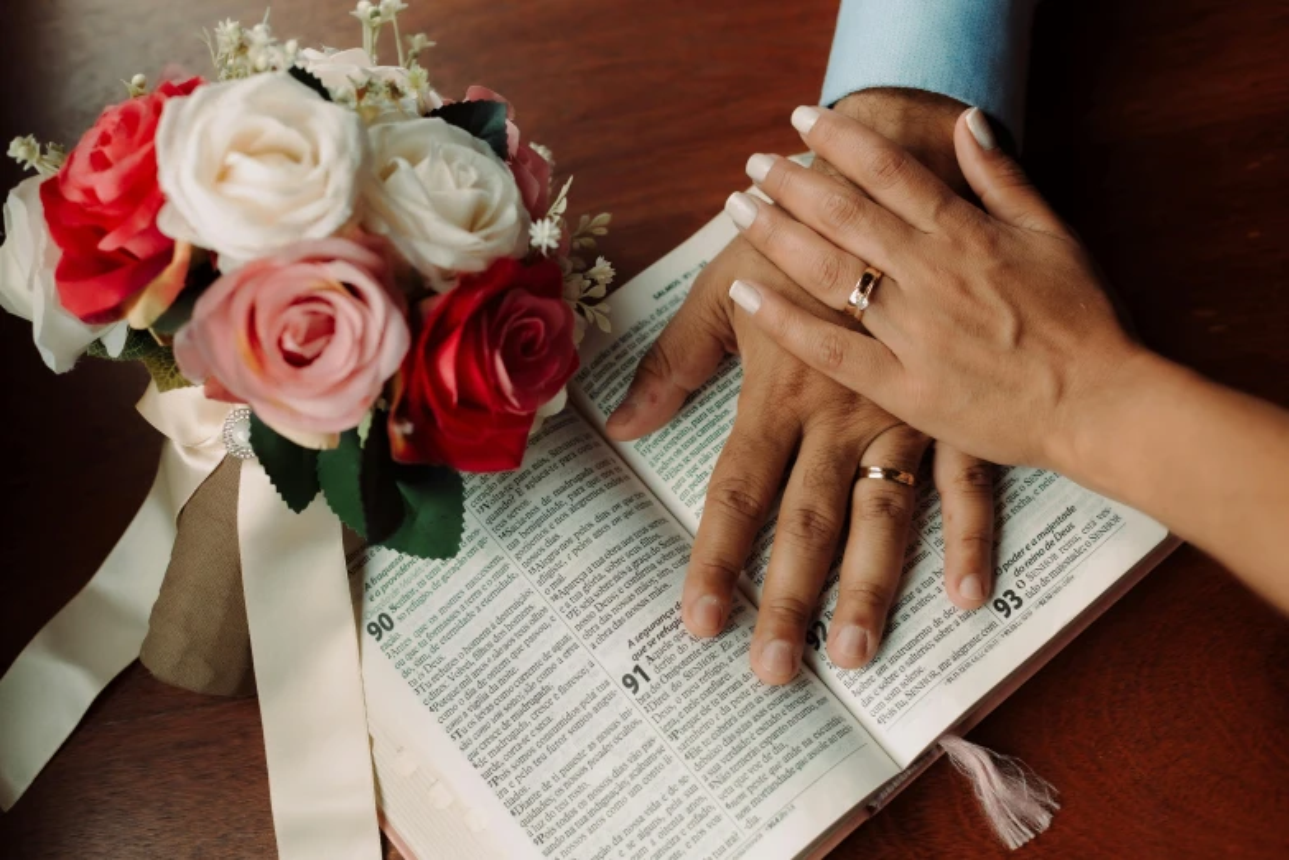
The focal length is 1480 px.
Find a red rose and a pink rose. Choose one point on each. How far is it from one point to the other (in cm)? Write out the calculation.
Red rose: pixel (112, 210), depth ≈ 43.8 cm
Pink rose: pixel (300, 338), depth ≈ 42.5 cm
Offset across the image ≈ 7.0 cm
Depth offset = 43.8 - 42.5 = 1.3 cm
Straight-line distance = √(offset across the image² + depth offset²) = √(7.0² + 1.3²) = 7.1 cm
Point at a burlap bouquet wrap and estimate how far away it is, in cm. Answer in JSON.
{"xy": [209, 597], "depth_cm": 53.9}
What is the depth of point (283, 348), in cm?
42.6
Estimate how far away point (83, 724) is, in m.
0.552
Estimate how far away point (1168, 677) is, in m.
0.541
